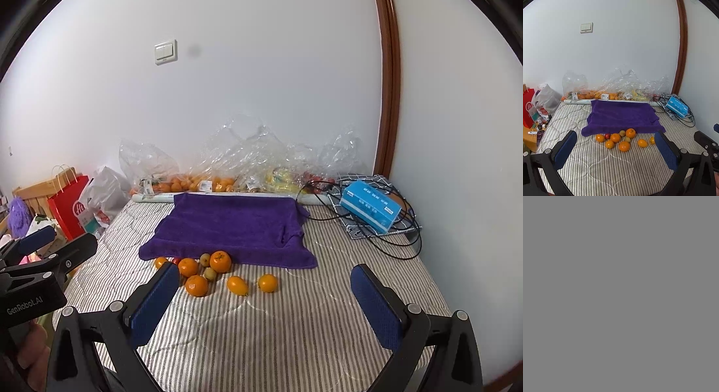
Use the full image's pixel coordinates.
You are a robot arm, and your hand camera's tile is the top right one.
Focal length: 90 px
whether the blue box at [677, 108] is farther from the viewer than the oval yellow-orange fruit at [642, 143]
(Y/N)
Y
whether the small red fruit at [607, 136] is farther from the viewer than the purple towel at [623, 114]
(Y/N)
N
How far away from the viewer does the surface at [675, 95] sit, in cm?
Approx. 76.3 centimeters
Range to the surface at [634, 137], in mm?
Approx. 365 millimeters
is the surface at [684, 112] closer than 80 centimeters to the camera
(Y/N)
Y
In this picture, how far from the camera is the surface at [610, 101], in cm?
Approx. 56.0 centimeters
